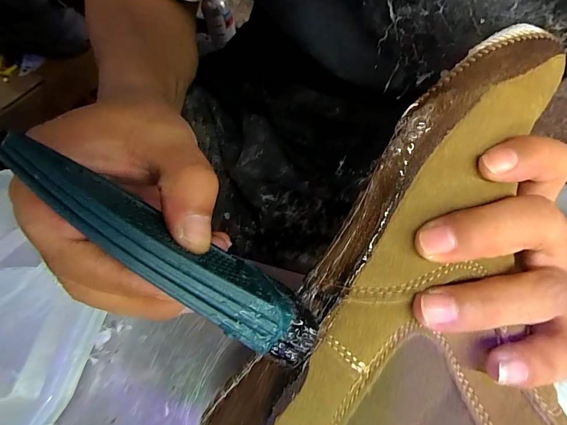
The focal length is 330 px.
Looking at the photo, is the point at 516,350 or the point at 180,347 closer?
the point at 516,350

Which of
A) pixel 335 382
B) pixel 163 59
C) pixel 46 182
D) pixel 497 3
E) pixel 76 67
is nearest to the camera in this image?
pixel 46 182

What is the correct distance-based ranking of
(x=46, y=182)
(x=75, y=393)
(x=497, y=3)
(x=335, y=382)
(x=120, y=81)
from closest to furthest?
(x=46, y=182) < (x=335, y=382) < (x=497, y=3) < (x=120, y=81) < (x=75, y=393)

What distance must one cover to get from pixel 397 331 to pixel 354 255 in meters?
0.04

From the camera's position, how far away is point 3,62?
2.316 ft

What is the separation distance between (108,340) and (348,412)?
17.7 cm

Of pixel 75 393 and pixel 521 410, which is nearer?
pixel 521 410

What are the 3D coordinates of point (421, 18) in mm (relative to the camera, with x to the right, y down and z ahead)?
(82, -116, 193)

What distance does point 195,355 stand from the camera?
0.23m

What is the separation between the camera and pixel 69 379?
0.705 ft

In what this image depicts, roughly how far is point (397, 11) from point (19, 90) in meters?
0.77

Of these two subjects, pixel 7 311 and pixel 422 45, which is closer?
pixel 7 311

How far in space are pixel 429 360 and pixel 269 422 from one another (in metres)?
0.07

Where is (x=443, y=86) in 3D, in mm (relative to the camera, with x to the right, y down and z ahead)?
(76, -59, 154)

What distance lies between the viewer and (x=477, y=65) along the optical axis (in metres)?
0.15

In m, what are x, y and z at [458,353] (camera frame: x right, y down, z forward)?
(0.074, 0.059, 0.140)

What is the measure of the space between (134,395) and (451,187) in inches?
9.00

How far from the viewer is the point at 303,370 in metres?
0.14

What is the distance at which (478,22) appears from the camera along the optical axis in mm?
184

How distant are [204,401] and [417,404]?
0.457ft

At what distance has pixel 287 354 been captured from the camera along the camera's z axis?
5.73 inches

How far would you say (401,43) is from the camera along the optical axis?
0.23 m

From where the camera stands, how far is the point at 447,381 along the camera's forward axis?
0.464ft
